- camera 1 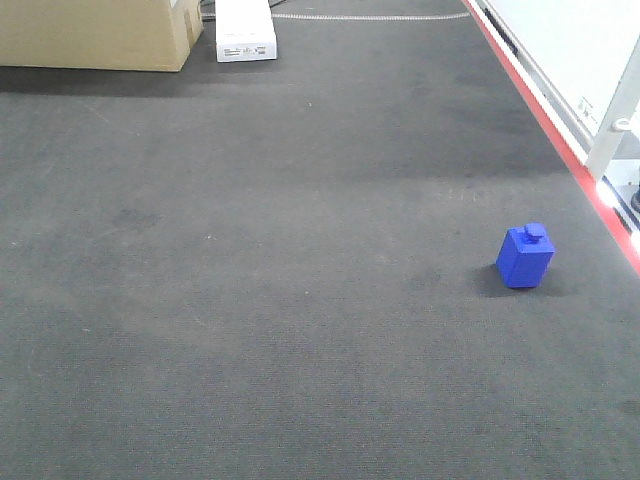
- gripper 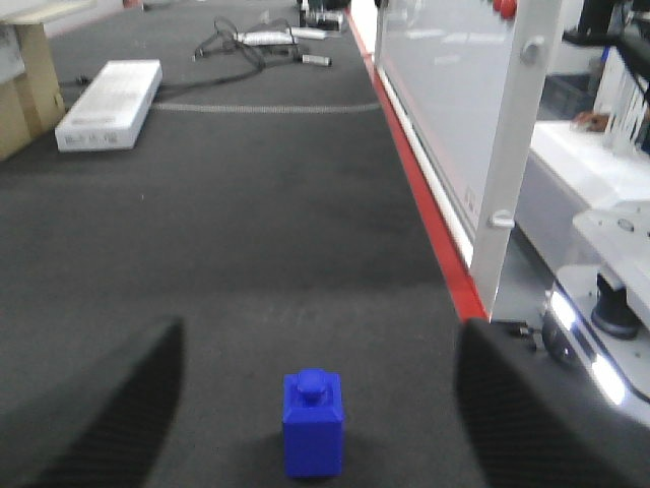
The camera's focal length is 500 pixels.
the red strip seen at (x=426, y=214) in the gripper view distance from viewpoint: 78.5 cm
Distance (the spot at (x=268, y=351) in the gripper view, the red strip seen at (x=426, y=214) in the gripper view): 36.9 cm
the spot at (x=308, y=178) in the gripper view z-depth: 89.2 cm
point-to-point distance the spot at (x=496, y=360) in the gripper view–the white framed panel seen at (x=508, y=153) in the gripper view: 49.0 cm
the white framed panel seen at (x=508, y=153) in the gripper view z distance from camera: 54.9 cm
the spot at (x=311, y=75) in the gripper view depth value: 149.5 cm
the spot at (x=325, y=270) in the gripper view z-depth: 65.6 cm
